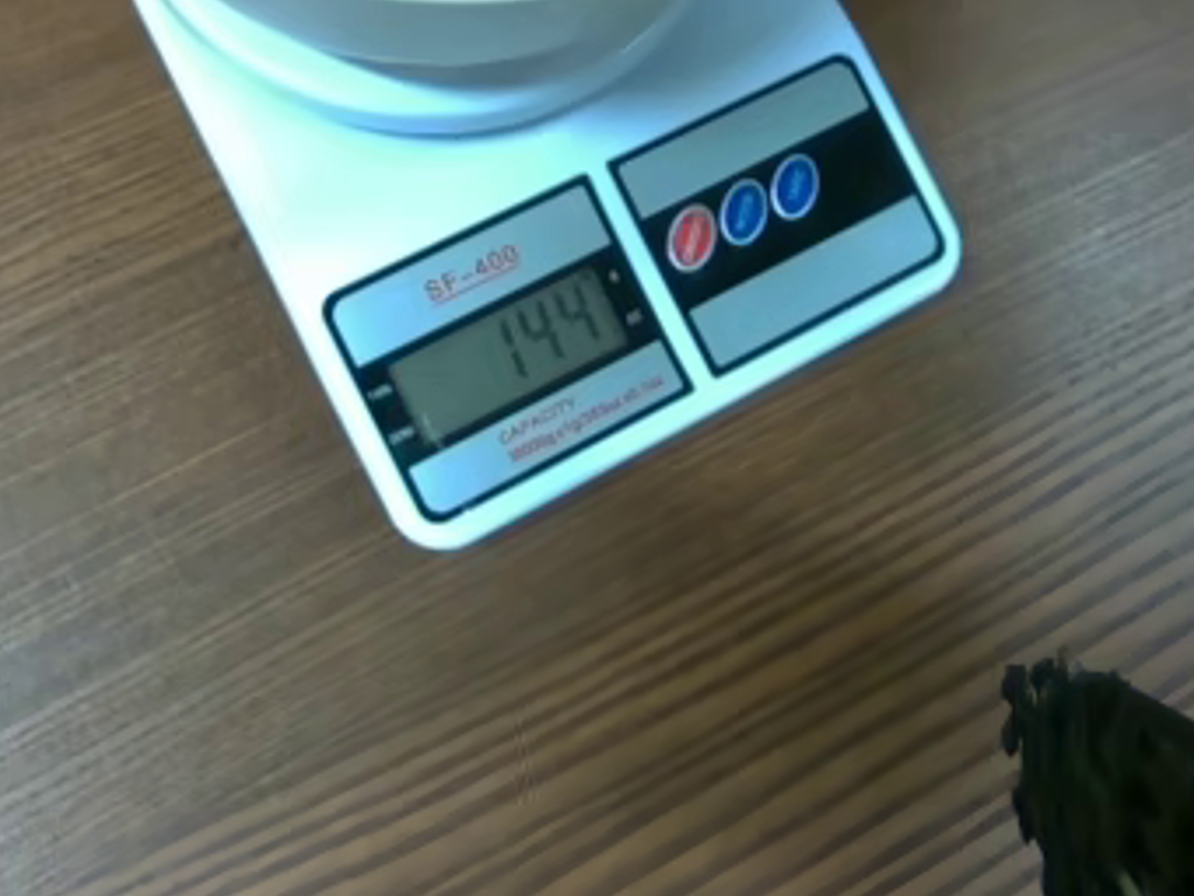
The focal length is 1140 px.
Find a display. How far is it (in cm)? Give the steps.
Location: (551, 334)
Edges: (406, 408), (609, 304)
Apparent span = √((609 - 406)² + (408 - 304)²) = 228 px
True span ≈ 5.1 cm
Distance = focal length · true span / apparent span = 1140 · 5.1 / 228 = 25.5 cm
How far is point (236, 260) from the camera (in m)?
0.270
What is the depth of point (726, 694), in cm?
26.1
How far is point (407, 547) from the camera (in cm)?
26.0
